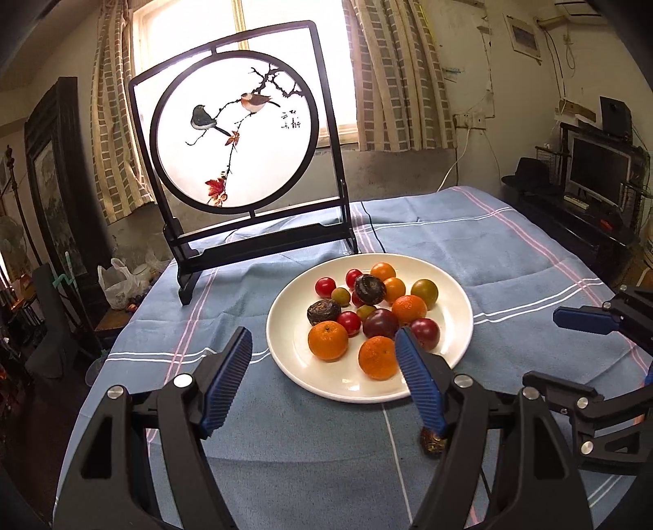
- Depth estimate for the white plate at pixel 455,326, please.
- roughly 26.5 cm
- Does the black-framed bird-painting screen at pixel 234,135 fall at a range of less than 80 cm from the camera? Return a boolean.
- true
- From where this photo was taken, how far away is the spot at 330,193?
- roughly 113.1 cm
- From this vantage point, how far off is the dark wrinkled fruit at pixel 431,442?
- roughly 16.3 cm
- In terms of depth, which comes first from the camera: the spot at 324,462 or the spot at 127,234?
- the spot at 324,462
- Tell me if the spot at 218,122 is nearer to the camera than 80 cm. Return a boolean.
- true
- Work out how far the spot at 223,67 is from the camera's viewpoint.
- roughly 29.3 cm
